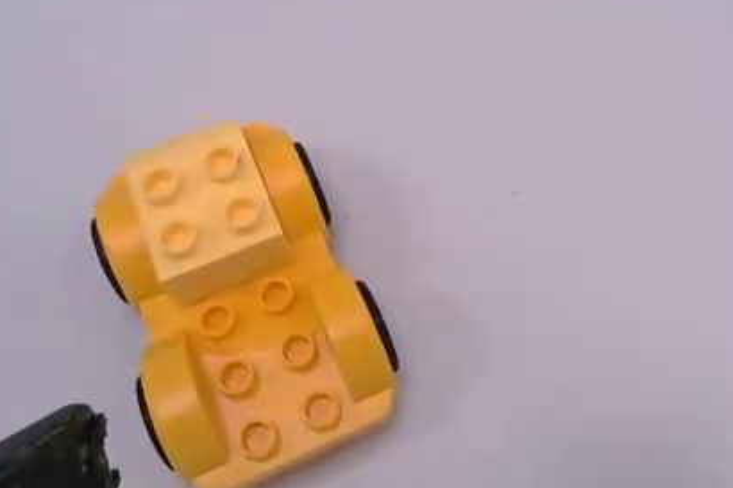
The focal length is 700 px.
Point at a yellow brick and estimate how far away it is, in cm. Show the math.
Pixel: (208, 217)
Edges: (174, 140), (232, 284)
Size in pixels = √((232 - 174)² + (284 - 140)²) = 155 px
Actual size ≈ 4.1 cm
Depth = focal length · actual size / size in pixels = 700 · 4.1 / 155 = 18.5 cm
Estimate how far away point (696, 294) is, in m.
0.21
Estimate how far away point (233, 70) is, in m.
0.24
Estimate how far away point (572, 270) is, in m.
0.21
